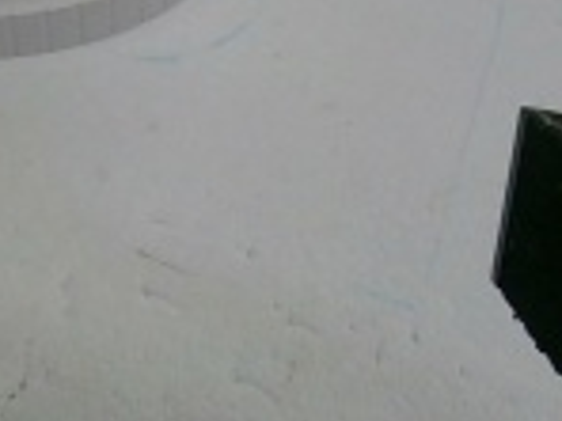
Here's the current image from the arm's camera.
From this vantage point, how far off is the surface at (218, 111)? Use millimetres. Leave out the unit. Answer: 229
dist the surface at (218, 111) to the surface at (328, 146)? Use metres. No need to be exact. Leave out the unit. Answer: 0.03
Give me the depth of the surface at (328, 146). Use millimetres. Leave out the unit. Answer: 226
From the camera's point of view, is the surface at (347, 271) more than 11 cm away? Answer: yes
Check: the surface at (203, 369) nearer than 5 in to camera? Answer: no
